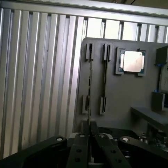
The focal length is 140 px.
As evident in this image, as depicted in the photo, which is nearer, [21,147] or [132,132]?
[132,132]

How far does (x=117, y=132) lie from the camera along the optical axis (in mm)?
259

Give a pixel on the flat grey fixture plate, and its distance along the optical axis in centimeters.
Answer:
(124, 98), 30.4 centimeters

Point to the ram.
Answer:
(90, 81)

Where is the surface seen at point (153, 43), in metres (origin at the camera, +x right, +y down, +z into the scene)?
(0.150, -0.088, 0.305)

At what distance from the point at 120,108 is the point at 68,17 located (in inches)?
9.10

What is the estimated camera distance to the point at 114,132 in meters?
0.257

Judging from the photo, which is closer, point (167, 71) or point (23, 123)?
point (167, 71)

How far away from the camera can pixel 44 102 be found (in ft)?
0.989

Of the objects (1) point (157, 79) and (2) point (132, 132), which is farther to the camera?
(1) point (157, 79)

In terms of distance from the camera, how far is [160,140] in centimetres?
26.0

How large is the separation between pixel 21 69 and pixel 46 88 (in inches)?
2.76

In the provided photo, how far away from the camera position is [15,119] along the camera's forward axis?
0.297m

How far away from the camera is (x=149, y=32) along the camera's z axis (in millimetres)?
312

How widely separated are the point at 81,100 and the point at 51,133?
102 millimetres

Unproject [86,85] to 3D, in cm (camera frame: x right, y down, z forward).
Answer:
(0.5, 0.4, 30.1)

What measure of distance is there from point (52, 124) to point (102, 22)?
25.3cm

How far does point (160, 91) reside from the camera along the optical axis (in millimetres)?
295

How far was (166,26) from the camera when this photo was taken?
0.317 meters
